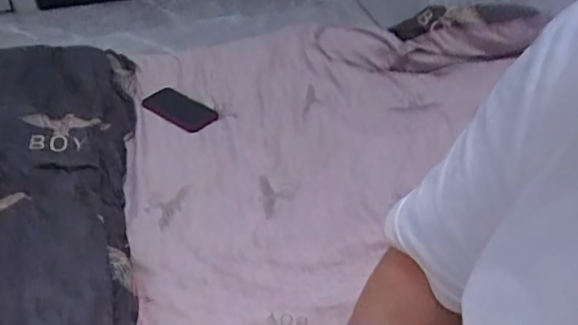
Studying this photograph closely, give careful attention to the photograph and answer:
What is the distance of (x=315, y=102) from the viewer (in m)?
1.155

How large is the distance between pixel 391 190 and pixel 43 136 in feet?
1.971

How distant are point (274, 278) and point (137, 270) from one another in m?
0.192

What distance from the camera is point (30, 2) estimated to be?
2038 millimetres

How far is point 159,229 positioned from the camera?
880mm

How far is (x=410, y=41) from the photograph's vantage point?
1.262 m

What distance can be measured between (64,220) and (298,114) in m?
0.494

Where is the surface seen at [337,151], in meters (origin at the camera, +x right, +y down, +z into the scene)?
(0.088, -0.021, 1.022)

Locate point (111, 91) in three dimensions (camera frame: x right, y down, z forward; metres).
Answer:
(-0.353, -0.140, 1.113)

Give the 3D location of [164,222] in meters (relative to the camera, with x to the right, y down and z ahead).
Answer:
(-0.199, 0.095, 0.895)

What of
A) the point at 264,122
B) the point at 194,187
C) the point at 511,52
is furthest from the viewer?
the point at 511,52

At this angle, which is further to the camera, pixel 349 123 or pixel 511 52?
pixel 511 52

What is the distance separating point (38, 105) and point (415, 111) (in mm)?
750

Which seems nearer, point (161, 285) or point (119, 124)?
point (161, 285)

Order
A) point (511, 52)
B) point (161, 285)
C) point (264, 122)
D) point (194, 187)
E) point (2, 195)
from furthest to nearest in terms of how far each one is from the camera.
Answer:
point (511, 52), point (264, 122), point (194, 187), point (2, 195), point (161, 285)

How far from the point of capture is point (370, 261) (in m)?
0.807

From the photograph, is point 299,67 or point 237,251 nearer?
point 237,251

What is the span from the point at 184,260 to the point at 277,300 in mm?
161

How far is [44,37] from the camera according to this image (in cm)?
163.5

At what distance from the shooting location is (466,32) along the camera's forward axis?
1225mm

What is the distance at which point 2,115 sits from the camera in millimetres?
1055

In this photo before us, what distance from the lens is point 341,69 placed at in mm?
1228

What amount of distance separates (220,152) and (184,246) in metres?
0.257
